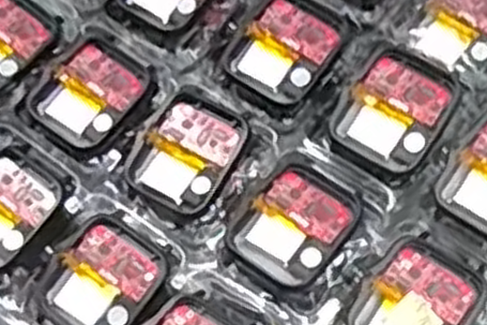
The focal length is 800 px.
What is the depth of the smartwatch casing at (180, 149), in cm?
29.9
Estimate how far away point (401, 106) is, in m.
0.292
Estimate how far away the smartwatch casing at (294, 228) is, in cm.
28.6
